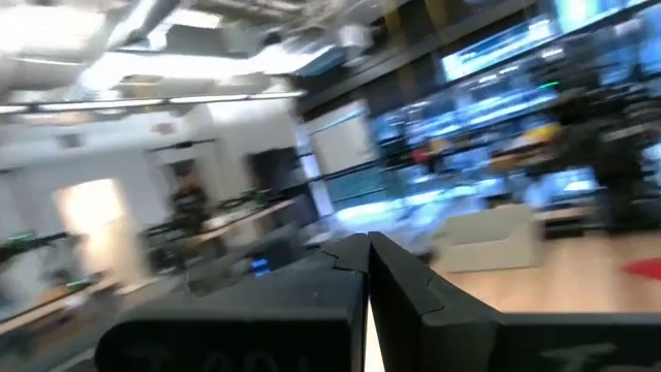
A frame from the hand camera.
Give me the depth of the point at (525, 73). No need to be exact.
=> From the viewpoint of this photo, the point at (525, 73) is 3.4 m away.
Please determine how far apart the point at (535, 239) and the point at (89, 333) are. No need to be exact.
=> The 3D distance between the point at (535, 239) and the point at (89, 333) comes to 3.3 m.
Measure the point at (241, 274) to the point at (525, 73), straight line. No need to be exact.
=> The point at (241, 274) and the point at (525, 73) sit about 3.7 m from each other.
How much distance separates the camera from the point at (113, 91)? No need to be exact.
=> Along the camera's viewing axis, the point at (113, 91) is 3.6 m out.
How far is the point at (260, 172) away from the point at (113, 91)? No need to be exact.
=> The distance of the point at (260, 172) from the point at (113, 91) is about 1.9 m.
Does the camera see the point at (89, 333) at a greater distance than the point at (260, 172)? Yes or no?
=> no
Which lies at a shorter distance from the camera: the point at (535, 239) or the point at (207, 122)?
=> Between the point at (535, 239) and the point at (207, 122), the lens is nearest to the point at (535, 239).
Tell me how far into the scene the point at (241, 274) sits, measured from the camera. No need to be exact.
=> Relative to the camera, the point at (241, 274) sits at a depth of 3.7 m.
